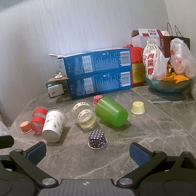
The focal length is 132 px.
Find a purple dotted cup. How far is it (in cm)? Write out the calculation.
Pixel: (98, 139)
Endpoints: (96, 129), (98, 149)
Size in the image = √((98 − 96)² + (149 − 129)²) = 20 px
Physical size ≈ 5.0 cm
Distance from the camera = focal length × physical size ÷ size in the image = 132 × 5.0 ÷ 20 = 33.0 cm
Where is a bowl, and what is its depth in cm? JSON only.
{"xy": [167, 85], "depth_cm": 43.9}
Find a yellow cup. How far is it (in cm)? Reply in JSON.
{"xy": [138, 108], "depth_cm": 40.9}
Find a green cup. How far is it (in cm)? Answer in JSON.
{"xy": [111, 111], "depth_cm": 36.0}
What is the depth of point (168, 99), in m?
0.46
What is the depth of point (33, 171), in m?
0.06
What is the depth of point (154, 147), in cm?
27.6
